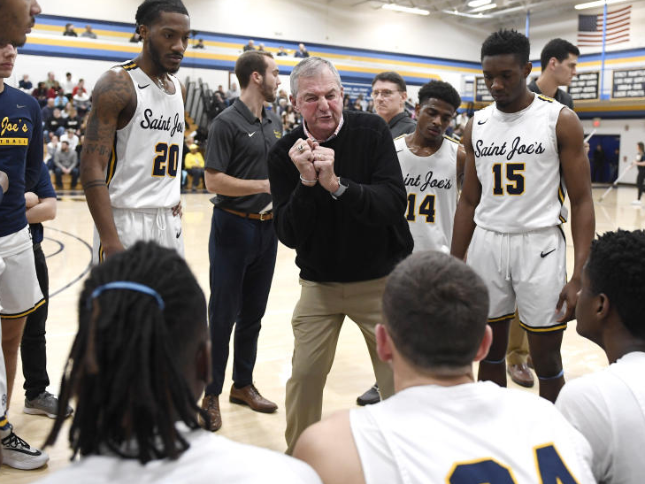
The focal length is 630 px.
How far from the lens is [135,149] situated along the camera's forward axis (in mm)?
3196

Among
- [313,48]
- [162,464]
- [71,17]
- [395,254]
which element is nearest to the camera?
[162,464]

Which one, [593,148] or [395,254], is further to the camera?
[593,148]

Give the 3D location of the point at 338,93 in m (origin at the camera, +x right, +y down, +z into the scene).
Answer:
(0.07, -0.65, 2.73)

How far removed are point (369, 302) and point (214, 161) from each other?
1.44 metres

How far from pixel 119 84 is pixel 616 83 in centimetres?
2267

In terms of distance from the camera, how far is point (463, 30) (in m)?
28.5

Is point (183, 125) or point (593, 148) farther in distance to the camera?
point (593, 148)

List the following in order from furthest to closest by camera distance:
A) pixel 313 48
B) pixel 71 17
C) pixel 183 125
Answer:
pixel 313 48 > pixel 71 17 > pixel 183 125

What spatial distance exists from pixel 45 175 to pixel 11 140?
561mm

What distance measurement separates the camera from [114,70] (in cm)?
314

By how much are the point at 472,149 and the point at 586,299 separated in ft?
5.68

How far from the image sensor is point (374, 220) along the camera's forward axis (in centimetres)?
263

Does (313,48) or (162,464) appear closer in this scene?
(162,464)

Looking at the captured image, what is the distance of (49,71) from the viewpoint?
1949 cm

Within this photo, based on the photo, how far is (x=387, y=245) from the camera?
2889 mm

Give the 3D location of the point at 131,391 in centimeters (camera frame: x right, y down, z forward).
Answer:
(-32, 25, 108)

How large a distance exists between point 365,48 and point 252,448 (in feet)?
87.4

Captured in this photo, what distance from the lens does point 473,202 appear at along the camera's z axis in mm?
3523

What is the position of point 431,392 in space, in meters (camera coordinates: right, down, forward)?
(0.23, 0.32, 1.32)

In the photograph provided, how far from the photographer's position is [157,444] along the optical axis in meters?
1.12

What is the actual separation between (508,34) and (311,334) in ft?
5.97

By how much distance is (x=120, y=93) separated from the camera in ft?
10.2
